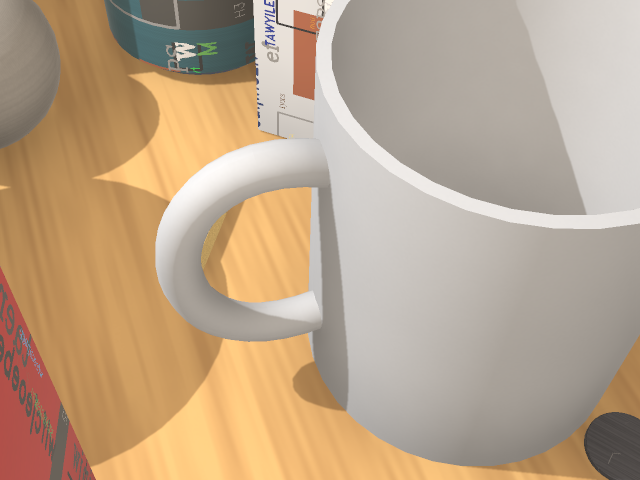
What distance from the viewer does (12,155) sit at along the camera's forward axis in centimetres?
27.8

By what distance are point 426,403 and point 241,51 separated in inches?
5.97

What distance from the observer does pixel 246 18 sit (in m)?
0.28

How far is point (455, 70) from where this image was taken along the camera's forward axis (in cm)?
22.0

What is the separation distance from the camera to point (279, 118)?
0.917 ft

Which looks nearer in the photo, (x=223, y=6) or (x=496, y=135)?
(x=496, y=135)

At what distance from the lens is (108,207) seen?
266 millimetres

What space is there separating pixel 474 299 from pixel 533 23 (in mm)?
83

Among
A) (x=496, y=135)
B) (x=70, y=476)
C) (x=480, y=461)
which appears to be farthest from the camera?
(x=496, y=135)

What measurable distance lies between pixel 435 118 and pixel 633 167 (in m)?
0.05

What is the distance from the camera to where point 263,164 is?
0.541ft

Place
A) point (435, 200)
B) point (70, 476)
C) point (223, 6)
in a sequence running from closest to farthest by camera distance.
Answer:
point (435, 200), point (70, 476), point (223, 6)

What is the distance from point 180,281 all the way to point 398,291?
4.8 centimetres

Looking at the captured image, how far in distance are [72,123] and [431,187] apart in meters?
0.18

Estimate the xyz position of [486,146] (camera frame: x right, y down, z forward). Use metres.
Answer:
(0.047, -0.027, 0.242)

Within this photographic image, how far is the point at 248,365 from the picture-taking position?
0.762ft

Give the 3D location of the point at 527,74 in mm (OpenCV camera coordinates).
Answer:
(53, -43, 219)

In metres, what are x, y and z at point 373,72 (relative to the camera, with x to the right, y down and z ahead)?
(0.013, -0.041, 0.206)

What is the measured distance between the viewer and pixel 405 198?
0.15m

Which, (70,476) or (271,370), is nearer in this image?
(70,476)

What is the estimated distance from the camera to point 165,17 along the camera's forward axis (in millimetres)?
279

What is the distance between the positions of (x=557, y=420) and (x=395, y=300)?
0.06 metres

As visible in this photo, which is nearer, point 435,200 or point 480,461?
point 435,200
